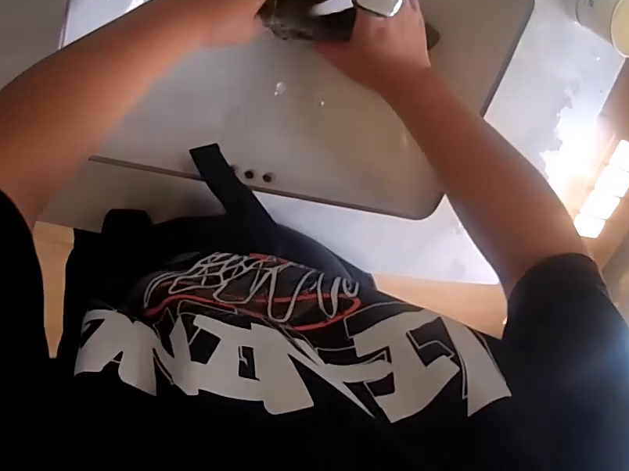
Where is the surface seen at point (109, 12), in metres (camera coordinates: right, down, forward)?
(-0.204, -0.215, 0.406)

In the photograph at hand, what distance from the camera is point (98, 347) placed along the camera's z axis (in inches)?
8.51

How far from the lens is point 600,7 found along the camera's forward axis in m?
0.377

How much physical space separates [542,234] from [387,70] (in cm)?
20.6

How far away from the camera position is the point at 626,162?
66.73 inches

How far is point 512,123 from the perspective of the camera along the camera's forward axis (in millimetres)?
513

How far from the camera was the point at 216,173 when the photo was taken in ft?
1.503

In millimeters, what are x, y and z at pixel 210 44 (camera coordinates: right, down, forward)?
(-91, -165, 390)

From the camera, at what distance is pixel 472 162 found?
1.289 feet

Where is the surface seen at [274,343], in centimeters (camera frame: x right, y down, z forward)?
(-2.1, 5.8, 25.1)

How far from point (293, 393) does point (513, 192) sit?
0.845ft

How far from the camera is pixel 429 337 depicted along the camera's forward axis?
280mm

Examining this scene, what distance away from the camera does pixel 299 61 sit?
1.820 feet

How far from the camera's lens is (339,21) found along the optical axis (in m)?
0.412

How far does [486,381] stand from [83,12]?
0.439 meters
